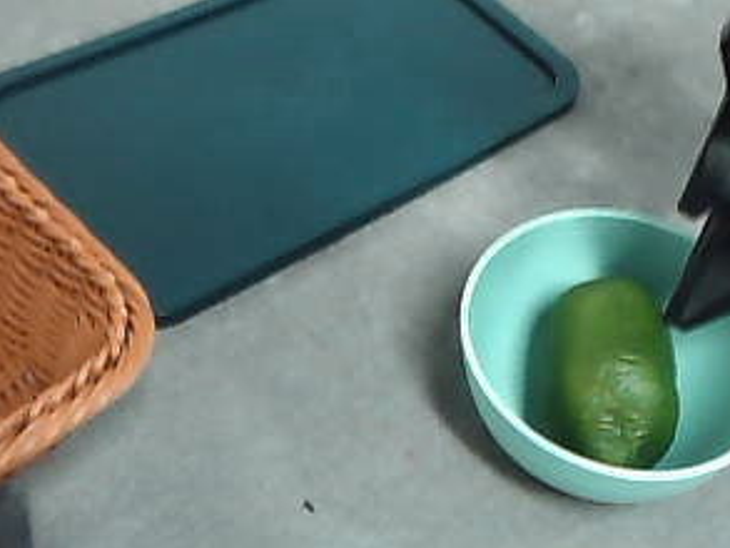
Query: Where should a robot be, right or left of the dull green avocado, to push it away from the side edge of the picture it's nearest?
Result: Right
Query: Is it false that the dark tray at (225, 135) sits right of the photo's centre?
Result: Yes
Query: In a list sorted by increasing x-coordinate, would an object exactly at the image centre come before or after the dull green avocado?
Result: Before
